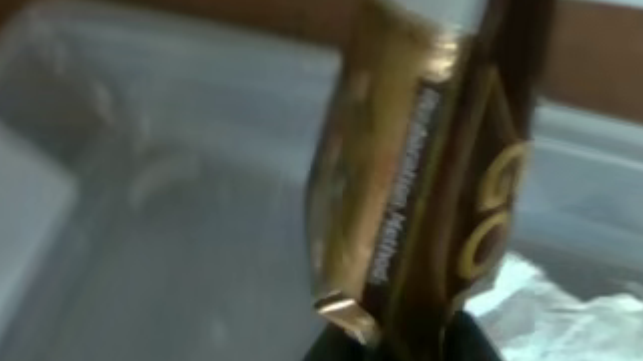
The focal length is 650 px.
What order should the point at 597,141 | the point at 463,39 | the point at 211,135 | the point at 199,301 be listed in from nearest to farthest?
the point at 463,39
the point at 597,141
the point at 199,301
the point at 211,135

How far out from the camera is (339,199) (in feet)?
0.27

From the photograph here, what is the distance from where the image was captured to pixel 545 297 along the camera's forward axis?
0.27m

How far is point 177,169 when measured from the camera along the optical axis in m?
0.37

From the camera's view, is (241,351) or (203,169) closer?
(241,351)

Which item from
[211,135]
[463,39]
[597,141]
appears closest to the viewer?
[463,39]

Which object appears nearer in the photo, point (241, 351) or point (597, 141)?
point (597, 141)

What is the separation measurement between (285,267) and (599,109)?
179mm

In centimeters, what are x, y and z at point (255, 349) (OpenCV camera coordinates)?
(-2.9, 7.7, 31.3)

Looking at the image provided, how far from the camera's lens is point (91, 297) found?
34.7 cm

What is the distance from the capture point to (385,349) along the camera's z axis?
81mm

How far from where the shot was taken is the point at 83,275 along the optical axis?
0.35 meters

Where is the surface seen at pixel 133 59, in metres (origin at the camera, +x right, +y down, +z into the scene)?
(-0.094, -0.062, 0.339)

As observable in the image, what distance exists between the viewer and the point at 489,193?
3.12 inches

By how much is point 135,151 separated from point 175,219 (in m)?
0.05

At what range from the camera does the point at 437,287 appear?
81mm

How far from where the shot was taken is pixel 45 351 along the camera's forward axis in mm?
340

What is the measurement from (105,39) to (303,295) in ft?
0.52

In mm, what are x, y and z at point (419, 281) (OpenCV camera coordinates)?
(12, 12, 80)

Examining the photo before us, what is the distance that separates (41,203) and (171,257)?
6.5cm

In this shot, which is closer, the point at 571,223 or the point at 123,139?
the point at 571,223

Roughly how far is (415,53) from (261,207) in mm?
273

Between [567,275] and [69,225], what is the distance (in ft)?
0.81
